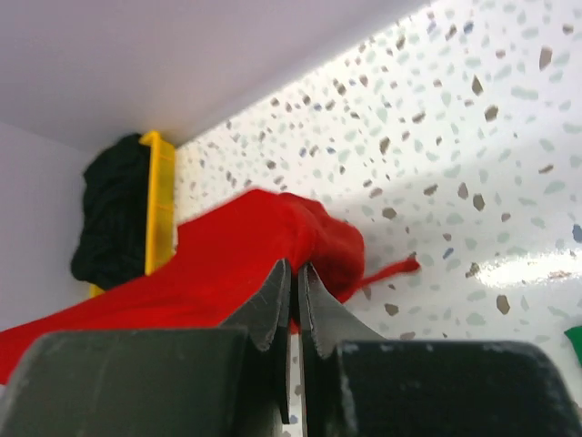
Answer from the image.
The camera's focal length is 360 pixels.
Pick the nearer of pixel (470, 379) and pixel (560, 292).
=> pixel (470, 379)
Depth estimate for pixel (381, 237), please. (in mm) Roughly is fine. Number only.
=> 488
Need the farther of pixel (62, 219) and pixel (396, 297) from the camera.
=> pixel (62, 219)
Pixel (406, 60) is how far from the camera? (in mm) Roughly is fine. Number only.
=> 523
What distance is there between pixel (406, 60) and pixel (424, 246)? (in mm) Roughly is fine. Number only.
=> 278
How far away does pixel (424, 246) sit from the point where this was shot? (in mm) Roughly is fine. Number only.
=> 451
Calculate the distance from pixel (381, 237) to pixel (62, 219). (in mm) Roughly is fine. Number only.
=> 759
